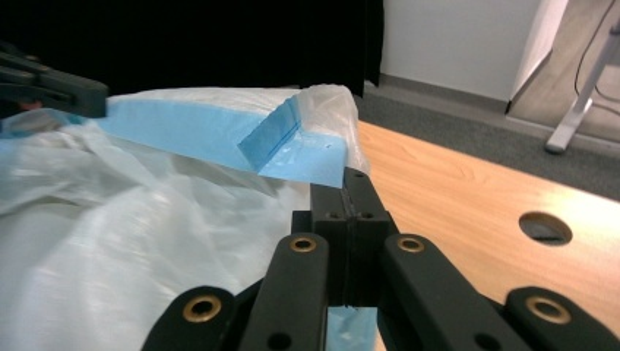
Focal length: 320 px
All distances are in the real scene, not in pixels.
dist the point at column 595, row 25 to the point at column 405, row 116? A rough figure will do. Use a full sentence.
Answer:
The real-world distance between the point at column 595, row 25 and the point at column 405, row 116 is approximately 182 cm.
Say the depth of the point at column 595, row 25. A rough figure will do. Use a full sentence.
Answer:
In this image, the depth of the point at column 595, row 25 is roughly 229 cm.
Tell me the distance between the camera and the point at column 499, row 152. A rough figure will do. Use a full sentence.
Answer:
The estimated depth of the point at column 499, row 152 from the camera is 140 cm.
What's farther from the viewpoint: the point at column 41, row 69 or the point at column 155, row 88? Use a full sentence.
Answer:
Of the pair the point at column 41, row 69 and the point at column 155, row 88, the one farther out is the point at column 155, row 88.
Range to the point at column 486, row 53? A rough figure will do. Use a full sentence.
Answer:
From the look of it, the point at column 486, row 53 is 153 cm from the camera.
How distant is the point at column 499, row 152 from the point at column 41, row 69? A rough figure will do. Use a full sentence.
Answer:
The distance separating the point at column 41, row 69 and the point at column 499, row 152 is roughly 156 cm.
